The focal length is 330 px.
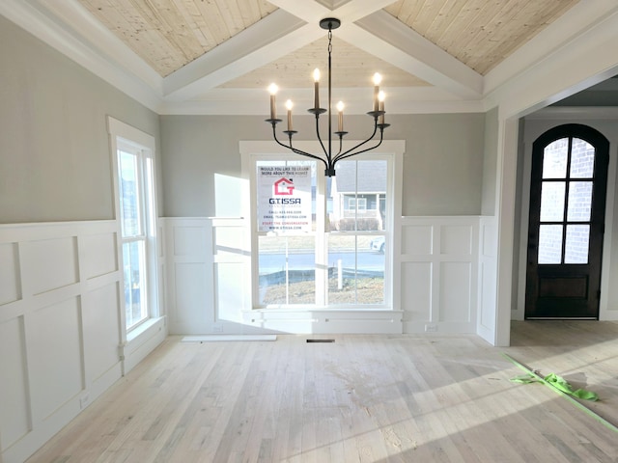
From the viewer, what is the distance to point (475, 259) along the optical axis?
12.4ft

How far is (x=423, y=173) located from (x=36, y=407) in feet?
12.6

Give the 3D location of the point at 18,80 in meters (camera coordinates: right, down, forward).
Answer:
(-1.67, -0.87, 1.89)

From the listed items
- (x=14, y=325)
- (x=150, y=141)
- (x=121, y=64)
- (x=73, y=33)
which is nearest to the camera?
(x=14, y=325)

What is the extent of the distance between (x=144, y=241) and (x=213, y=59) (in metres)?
1.93

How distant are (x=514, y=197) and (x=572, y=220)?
1.59 meters

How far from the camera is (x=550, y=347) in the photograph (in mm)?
3418

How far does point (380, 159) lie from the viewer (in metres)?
3.79

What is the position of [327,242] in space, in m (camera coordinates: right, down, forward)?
(0.22, 0.13, 3.82)

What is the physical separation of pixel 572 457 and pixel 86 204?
361 cm

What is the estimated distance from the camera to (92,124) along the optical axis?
2533 mm

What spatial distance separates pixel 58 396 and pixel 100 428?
0.35 meters

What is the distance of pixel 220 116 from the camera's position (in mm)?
3668

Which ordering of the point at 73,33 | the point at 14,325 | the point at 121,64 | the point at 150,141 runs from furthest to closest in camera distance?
the point at 150,141 > the point at 121,64 > the point at 73,33 > the point at 14,325

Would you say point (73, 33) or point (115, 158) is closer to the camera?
point (73, 33)

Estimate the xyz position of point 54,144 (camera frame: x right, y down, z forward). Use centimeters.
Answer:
(-167, -57, 215)

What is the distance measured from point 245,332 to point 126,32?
309 centimetres

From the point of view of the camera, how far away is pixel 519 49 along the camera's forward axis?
278cm

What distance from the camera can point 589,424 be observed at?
2.20m

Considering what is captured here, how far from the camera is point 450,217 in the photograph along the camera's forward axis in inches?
147

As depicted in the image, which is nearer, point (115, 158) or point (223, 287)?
point (115, 158)

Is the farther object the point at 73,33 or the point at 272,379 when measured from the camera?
the point at 272,379

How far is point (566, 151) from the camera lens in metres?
4.17
